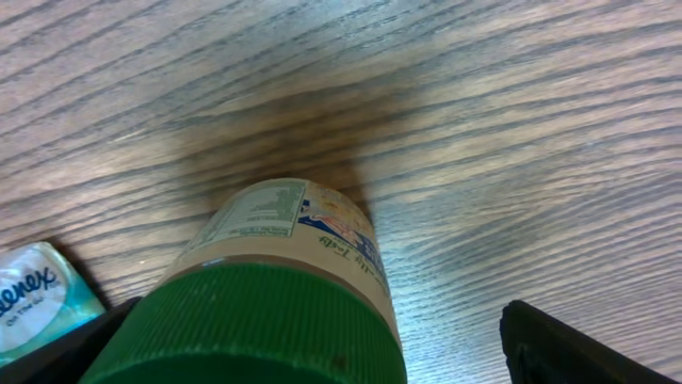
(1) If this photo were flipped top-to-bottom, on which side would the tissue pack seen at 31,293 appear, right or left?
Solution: left
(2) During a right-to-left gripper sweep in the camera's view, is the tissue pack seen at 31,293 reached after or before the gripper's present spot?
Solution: after
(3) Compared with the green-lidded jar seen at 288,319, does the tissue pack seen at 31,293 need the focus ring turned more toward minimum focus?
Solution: no
